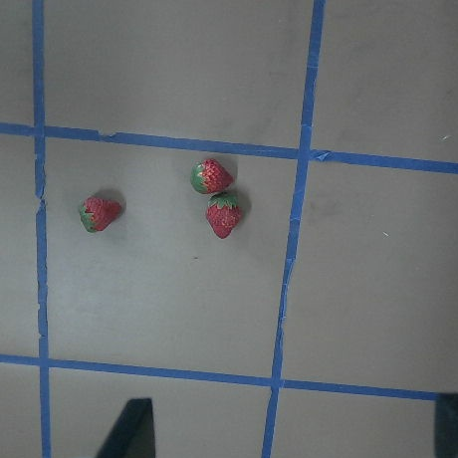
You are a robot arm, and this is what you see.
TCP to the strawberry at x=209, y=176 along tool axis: 10.0 in
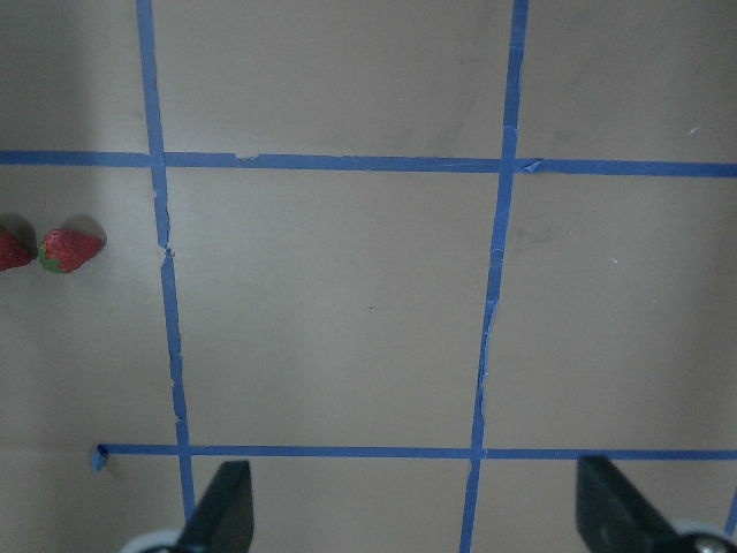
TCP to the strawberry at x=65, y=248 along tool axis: 8.1 in
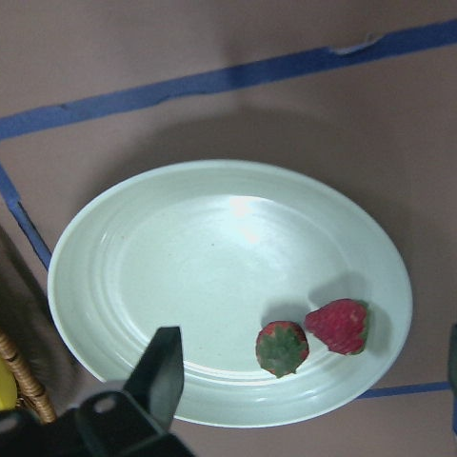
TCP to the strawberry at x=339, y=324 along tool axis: 3.5 in
